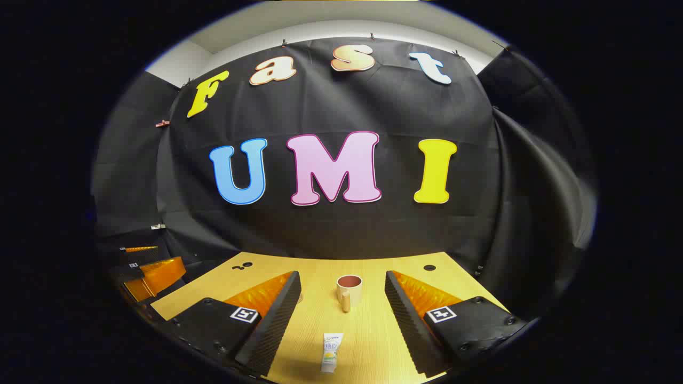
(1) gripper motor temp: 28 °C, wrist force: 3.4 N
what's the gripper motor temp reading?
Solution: The gripper motor is reading 28 °C.
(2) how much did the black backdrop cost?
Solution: Can't tell the backdrop's price from a photo.
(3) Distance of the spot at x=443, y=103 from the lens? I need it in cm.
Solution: 54.4 centimeters
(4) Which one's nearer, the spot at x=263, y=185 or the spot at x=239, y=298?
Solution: the spot at x=239, y=298
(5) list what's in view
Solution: Cup, small tube, gripper fingers, table, colorful letters, black curtain
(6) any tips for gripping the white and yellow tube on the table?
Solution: Pinch it gently across its narrow width so it doesn't get squeezed hard.
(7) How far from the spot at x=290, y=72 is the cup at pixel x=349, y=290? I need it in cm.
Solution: 97.9 centimeters
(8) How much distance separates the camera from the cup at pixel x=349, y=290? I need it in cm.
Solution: 39.8 centimeters
